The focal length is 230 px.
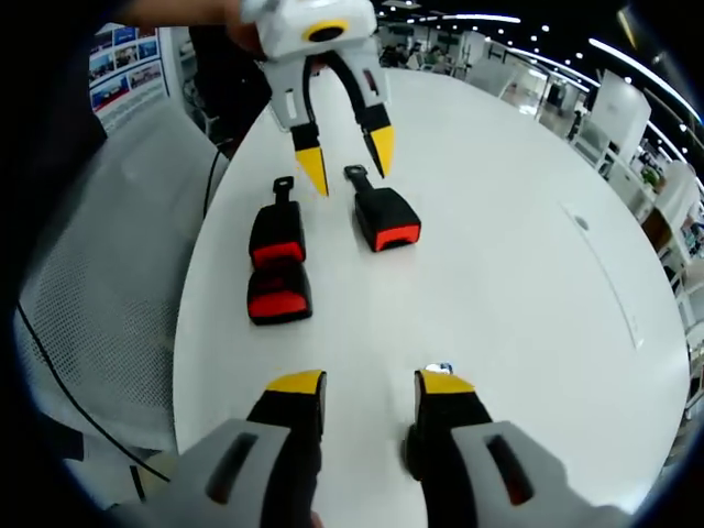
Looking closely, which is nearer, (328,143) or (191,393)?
(191,393)

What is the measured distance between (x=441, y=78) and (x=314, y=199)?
1.440 m

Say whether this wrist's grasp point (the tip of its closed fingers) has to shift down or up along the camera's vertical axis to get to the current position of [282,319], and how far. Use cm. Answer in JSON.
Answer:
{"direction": "up", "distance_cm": 2.4}

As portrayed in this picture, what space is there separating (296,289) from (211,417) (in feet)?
0.430

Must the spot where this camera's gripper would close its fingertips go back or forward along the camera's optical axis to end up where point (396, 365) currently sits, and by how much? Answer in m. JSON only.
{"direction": "forward", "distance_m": 0.038}

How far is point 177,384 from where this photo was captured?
14.1 centimetres

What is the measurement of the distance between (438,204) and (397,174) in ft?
0.248

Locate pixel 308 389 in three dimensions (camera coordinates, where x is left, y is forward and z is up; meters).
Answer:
(0.021, 0.085, -0.049)

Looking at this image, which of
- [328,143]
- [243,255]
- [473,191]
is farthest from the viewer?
[328,143]

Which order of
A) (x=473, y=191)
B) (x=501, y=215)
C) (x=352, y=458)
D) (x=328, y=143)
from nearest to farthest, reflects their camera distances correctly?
(x=352, y=458) < (x=501, y=215) < (x=473, y=191) < (x=328, y=143)

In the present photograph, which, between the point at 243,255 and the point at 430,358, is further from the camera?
the point at 243,255

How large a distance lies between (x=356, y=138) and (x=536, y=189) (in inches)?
13.44

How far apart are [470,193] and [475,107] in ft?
2.095

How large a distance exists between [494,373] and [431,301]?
0.085m

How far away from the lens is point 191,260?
216mm

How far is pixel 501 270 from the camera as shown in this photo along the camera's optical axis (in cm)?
21.4

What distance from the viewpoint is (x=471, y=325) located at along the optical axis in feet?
0.594

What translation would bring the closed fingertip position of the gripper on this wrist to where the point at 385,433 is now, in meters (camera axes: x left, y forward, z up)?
(-0.015, 0.009, -0.054)

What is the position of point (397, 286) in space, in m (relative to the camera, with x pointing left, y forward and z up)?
(-0.034, 0.202, -0.014)

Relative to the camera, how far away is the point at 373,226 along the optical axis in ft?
0.676

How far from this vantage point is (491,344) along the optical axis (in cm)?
17.0

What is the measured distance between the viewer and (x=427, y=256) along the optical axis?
22.1cm

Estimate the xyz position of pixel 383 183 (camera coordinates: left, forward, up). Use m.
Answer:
(-0.032, 0.288, 0.113)

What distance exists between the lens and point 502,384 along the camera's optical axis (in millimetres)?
150

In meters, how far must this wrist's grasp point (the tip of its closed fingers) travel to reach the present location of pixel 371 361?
0.041

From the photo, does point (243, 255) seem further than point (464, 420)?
Yes

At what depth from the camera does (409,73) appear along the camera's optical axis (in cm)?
102.2
